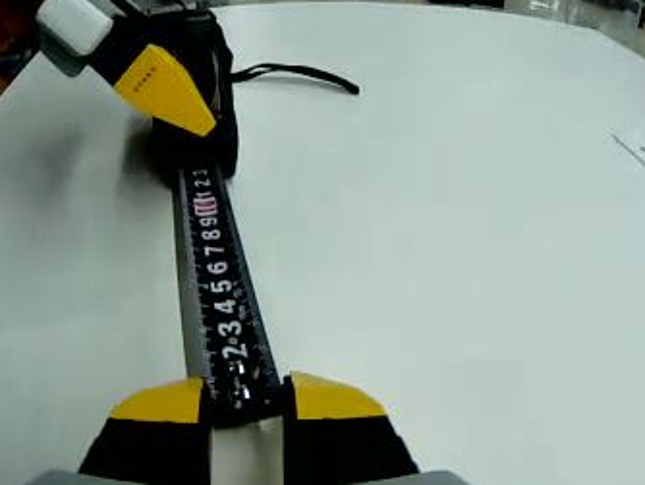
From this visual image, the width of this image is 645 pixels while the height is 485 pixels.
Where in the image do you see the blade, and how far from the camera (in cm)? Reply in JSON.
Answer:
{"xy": [215, 290], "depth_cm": 15.3}

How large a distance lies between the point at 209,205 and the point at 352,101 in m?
0.17

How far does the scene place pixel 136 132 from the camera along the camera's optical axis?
0.26 m

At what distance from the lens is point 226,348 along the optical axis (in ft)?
0.42

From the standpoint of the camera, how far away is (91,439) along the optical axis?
0.379 ft

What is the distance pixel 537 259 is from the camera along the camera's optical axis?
19.9 cm

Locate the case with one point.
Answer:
(199, 82)

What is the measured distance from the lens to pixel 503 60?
1.414ft

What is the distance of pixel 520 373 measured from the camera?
0.15 m

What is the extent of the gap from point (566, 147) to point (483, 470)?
270 millimetres

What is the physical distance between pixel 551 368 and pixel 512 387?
2.3cm

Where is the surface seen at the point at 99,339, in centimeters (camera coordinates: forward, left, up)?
(14.5, 8.8, -4.2)

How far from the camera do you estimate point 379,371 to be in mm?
151

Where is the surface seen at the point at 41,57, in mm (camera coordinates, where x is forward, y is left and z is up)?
(370, 336, 219)

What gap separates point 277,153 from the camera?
247 mm

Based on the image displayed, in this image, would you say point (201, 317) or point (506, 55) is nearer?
point (201, 317)

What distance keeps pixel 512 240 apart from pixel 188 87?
0.605ft

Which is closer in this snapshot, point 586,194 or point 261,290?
point 261,290

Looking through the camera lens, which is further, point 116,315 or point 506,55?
point 506,55
